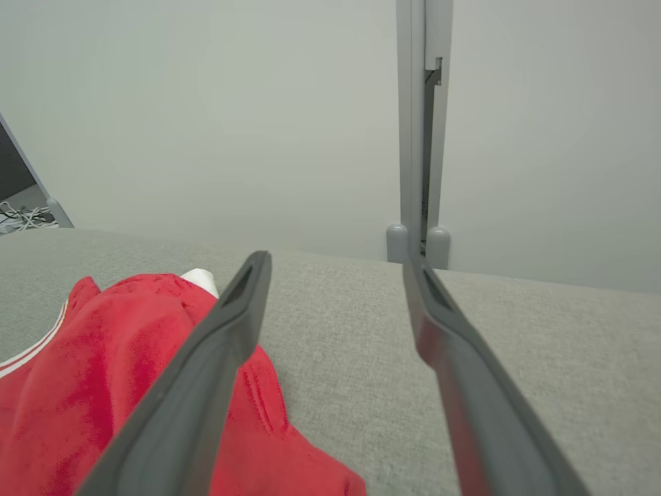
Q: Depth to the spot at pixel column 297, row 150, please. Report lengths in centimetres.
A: 57.1 cm
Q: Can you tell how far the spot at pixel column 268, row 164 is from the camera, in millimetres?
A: 611 mm
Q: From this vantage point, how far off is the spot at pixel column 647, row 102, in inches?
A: 14.2 in
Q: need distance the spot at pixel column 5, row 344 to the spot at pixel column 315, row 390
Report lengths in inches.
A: 10.3 in
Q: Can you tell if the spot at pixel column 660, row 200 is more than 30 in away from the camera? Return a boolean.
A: false
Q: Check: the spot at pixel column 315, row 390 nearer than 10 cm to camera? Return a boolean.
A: false
